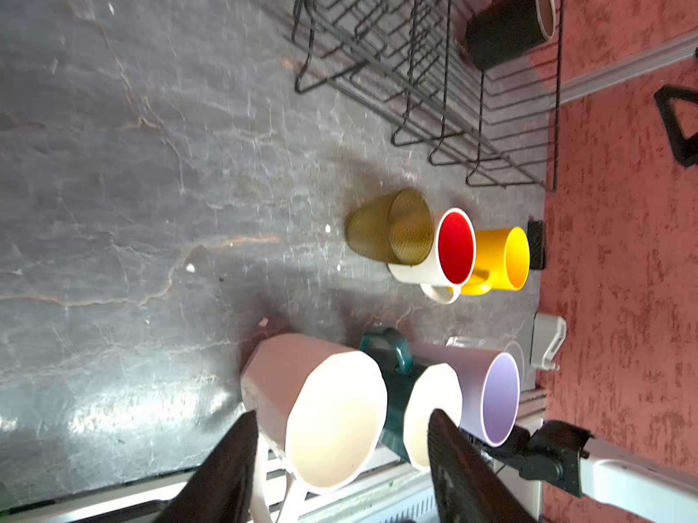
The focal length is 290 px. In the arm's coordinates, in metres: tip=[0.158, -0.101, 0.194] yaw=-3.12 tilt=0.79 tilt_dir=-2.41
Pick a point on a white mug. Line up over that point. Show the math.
White mug: at (325, 408)
Where the gripper would land: (197, 328)
Gap right in the image ≈ 0.074 m
Gap up in the image ≈ -0.054 m
Image right, in the arm's axes = (cos(yaw), sin(yaw)) = (cos(-3.12), sin(-3.12)) = (-1.000, -0.022)
Image up, in the arm's axes = (-sin(yaw), cos(yaw)) = (0.022, -1.000)
Move = gap right * image right + gap up * image up = 0.074 * (-1.000, -0.022) + (-0.054) * (0.022, -1.000) = (-0.075, 0.052) m
New position = tip + move = (0.158, -0.101) + (-0.075, 0.052) = (0.083, -0.049) m
Distance to move = sqrt((-0.075)^2 + 0.052^2) = 0.091 m
Lined up already (within 0.02 m)? 0.091 >= 0.02, so no
